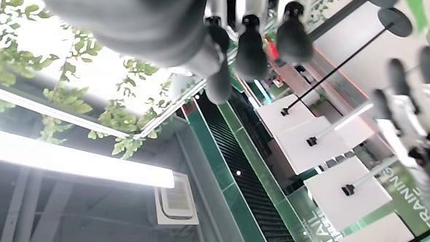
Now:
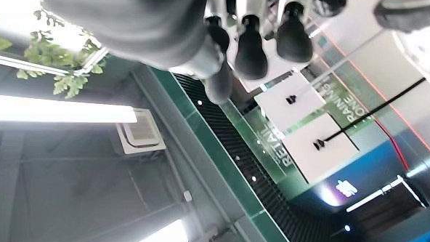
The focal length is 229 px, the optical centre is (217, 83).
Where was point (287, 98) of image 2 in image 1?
[344, 187]
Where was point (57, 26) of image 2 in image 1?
[131, 96]
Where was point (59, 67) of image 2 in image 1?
[123, 131]
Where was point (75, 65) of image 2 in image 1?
[136, 130]
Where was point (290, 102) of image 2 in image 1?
[348, 193]
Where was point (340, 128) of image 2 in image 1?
[413, 236]
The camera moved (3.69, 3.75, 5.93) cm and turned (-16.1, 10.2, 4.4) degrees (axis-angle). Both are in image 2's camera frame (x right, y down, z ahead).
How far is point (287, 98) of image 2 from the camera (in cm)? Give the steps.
Match in image 1: (344, 187)
Lens distortion: small
Corrected for the turn = (344, 187) rotated by (16.1, -10.2, -4.4) degrees = (292, 105)
Disparity in y = 105 − 98 = 7 px, too small to triangulate
Depth ≈ 131.4 cm
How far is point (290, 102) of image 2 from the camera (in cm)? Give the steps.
Match in image 1: (348, 193)
Lens distortion: small
Corrected for the turn = (348, 193) rotated by (16.1, -10.2, -4.4) degrees = (295, 109)
Disparity in y = 109 − 102 = 7 px, too small to triangulate
Depth ≈ 130.5 cm
